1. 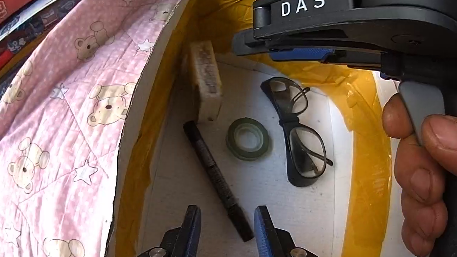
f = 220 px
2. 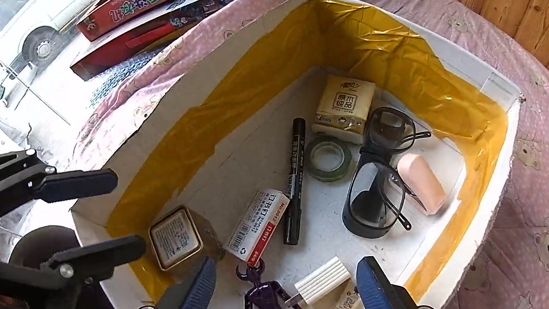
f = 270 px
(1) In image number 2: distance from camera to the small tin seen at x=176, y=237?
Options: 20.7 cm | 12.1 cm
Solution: 20.7 cm
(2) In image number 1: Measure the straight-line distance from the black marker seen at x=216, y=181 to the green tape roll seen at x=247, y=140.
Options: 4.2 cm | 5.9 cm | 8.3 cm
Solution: 5.9 cm
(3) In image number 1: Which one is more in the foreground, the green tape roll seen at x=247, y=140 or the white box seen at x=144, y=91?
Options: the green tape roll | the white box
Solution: the white box
